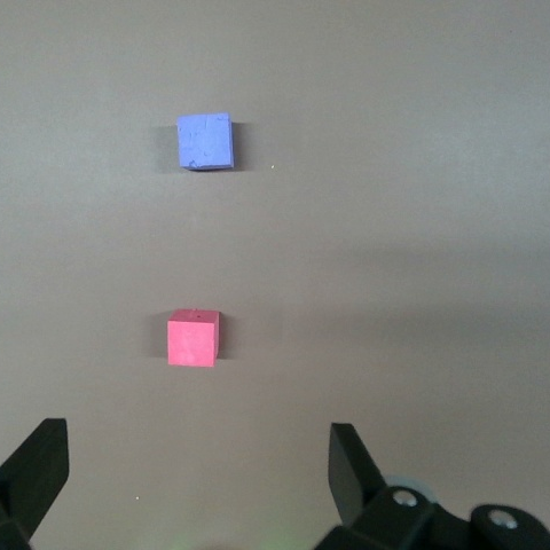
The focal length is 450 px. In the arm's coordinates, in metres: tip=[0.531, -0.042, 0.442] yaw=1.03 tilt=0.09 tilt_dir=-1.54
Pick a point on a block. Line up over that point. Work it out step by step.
Block: pixel (204, 134)
Going straight down, the gripper lands at: (245, 280)
Gap right in the image ≈ -0.044 m
Gap up in the image ≈ 0.181 m
Image right, in the arm's axes = (cos(yaw), sin(yaw)) = (cos(1.03), sin(1.03)) = (0.515, 0.857)
Image up, in the arm's axes = (-sin(yaw), cos(yaw)) = (-0.857, 0.515)
Move = gap right * image right + gap up * image up = -0.044 * (0.515, 0.857) + 0.181 * (-0.857, 0.515) = (-0.178, 0.056) m
Goal = tip + move = (0.531, -0.042) + (-0.178, 0.056) = (0.353, 0.014) m
Distance to move = sqrt((-0.178)^2 + 0.056^2) = 0.187 m
Already lined up (within 0.02 m)? 0.187 >= 0.02, so no
